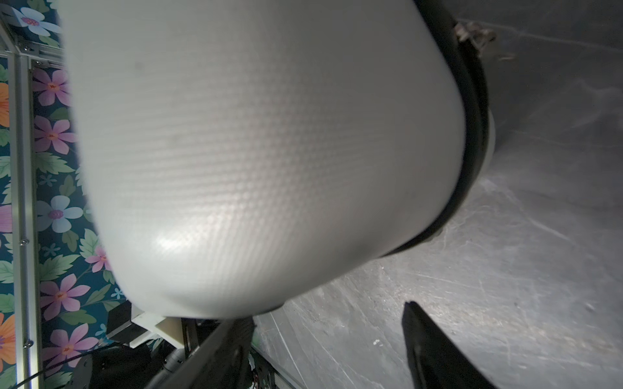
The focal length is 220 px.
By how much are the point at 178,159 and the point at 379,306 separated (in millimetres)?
259

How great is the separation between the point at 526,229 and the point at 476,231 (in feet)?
0.10

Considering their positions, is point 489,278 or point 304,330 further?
point 304,330

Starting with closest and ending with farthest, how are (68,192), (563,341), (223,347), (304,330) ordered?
(223,347) < (563,341) < (304,330) < (68,192)

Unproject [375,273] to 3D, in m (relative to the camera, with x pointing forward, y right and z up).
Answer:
(0.251, 0.058, -0.093)

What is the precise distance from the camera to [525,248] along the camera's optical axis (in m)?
0.15

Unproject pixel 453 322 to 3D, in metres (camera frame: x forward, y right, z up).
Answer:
(0.193, 0.113, -0.111)

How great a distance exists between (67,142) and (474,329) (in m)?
0.94

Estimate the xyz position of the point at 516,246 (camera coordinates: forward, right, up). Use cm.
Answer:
(15.8, 13.8, -4.0)

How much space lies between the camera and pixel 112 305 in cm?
60.9

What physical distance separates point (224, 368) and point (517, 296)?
19.6cm

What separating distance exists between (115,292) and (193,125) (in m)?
0.85

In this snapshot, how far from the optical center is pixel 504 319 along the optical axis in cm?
16.6

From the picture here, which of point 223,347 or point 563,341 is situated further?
point 563,341

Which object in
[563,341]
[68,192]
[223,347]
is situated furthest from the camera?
[68,192]

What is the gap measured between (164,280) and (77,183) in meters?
0.82

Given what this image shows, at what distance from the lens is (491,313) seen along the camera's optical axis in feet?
0.56

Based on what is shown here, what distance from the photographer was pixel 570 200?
137mm

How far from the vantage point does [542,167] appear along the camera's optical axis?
0.15 metres

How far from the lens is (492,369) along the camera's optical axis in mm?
174

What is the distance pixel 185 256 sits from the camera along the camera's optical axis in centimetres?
5.3

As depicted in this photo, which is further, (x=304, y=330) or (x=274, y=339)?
(x=274, y=339)

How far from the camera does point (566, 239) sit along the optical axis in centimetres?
14.0
